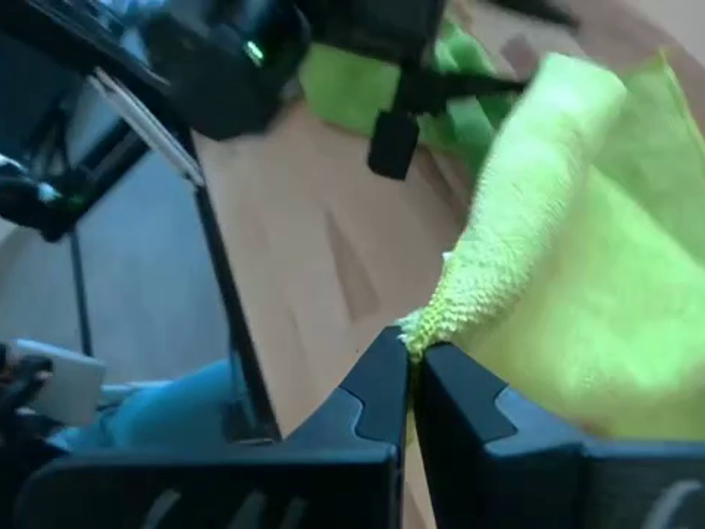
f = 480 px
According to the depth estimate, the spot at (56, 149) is 244 cm from the camera.
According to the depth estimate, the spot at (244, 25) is 22 cm from the camera.
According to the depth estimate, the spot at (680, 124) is 30 cm from the camera.
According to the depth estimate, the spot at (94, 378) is 68 cm from the camera.
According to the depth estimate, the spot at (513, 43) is 38 cm from the camera.
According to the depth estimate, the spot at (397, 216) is 40 cm from the camera.
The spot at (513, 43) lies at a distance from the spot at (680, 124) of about 14 cm.
